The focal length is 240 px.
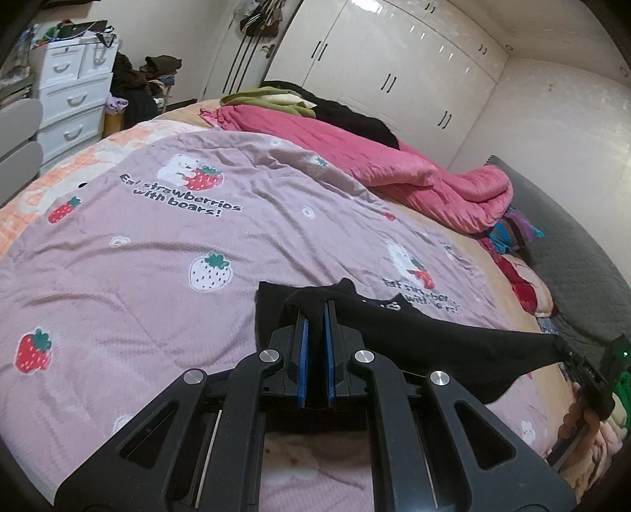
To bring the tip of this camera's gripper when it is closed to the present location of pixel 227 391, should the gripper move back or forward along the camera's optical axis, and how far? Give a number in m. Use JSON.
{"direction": "back", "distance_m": 0.072}

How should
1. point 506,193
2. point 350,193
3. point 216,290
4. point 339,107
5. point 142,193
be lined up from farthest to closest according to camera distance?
point 506,193 → point 339,107 → point 350,193 → point 142,193 → point 216,290

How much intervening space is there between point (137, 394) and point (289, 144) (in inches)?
25.95

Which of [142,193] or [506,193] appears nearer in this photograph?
[142,193]

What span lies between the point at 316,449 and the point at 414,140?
9.665 ft

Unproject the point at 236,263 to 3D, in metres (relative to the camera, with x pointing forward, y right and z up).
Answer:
(0.354, -0.119, -0.019)

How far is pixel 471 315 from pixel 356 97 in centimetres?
242.2

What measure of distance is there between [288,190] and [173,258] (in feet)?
1.126

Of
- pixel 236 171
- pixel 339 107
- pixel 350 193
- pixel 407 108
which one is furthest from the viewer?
pixel 407 108

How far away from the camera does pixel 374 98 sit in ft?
7.098

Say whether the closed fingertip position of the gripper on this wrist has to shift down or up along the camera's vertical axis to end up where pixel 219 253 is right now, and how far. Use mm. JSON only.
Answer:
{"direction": "up", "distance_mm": 30}

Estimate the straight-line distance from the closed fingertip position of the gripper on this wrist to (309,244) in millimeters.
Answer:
329

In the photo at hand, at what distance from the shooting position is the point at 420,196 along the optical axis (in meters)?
1.027

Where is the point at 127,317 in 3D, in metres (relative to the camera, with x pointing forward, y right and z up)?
(0.212, -0.217, -0.077)

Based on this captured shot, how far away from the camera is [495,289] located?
2.758ft

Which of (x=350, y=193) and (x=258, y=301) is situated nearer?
(x=258, y=301)

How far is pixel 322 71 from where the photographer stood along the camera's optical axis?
1988 mm

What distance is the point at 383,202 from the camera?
84.8 cm

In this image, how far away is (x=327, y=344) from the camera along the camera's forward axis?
88mm

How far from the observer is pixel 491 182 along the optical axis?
4.217 feet

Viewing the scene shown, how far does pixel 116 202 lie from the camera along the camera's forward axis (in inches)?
12.15

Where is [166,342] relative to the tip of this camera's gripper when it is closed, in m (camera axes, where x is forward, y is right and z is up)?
(0.089, -0.165, -0.067)

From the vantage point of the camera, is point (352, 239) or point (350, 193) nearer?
point (352, 239)

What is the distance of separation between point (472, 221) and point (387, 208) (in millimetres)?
700

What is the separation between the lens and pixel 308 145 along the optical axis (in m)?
0.773

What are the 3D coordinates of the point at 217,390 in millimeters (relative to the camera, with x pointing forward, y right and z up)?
(65, -32, -46)

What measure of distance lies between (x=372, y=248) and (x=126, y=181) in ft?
1.875
